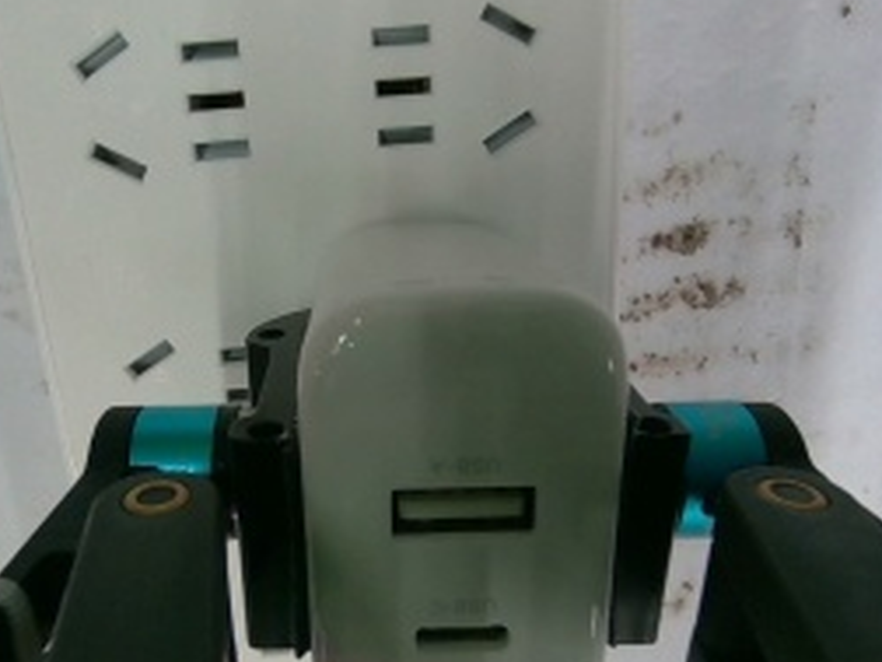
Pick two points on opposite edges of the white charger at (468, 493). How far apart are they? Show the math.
Actual span ≈ 3.1 cm
Edge pixels: (306, 493), (621, 493)
Span in the image = 621 − 306 = 315 px
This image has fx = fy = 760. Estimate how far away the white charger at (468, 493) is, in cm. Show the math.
Depth = focal length × actual span / span in the image = 760 × 3.1 / 315 = 7.5 cm
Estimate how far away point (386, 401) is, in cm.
7.1
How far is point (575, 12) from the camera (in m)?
0.100
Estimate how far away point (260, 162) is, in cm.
10.5
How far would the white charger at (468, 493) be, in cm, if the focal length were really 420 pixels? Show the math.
Depth = focal length × actual span / span in the image = 420 × 3.1 / 315 = 4.1 cm
